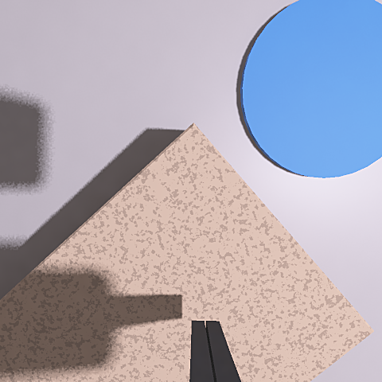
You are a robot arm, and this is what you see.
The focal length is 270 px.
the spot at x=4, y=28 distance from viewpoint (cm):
12.5
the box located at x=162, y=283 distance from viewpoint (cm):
11.2
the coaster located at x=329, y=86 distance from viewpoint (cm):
13.7
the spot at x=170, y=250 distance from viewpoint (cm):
11.0
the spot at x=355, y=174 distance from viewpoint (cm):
14.9
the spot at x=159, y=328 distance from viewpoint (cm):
11.4
